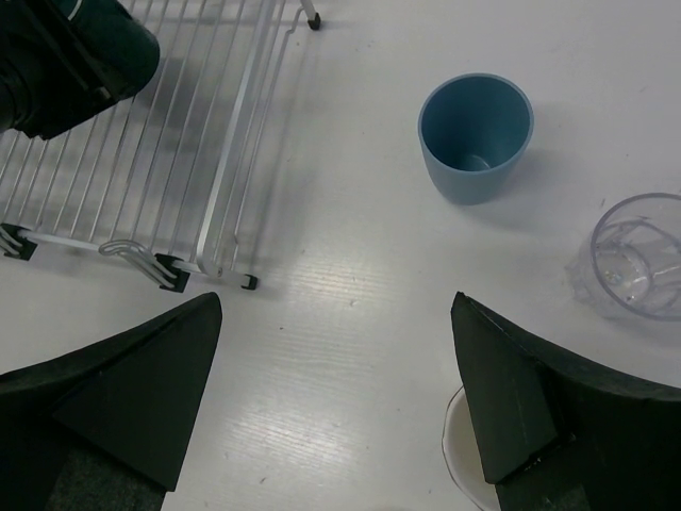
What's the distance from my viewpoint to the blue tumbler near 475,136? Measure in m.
about 0.362 m
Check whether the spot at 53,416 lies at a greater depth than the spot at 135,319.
no
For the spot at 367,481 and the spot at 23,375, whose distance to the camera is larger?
the spot at 367,481
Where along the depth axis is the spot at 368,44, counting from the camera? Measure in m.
about 0.445 m
